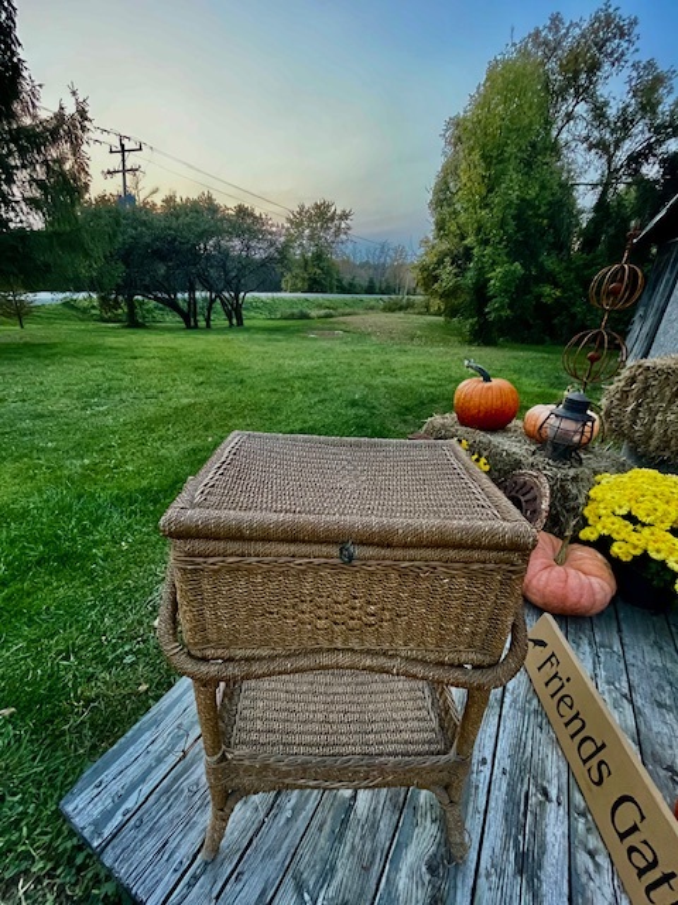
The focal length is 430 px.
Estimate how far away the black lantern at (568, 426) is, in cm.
217.6
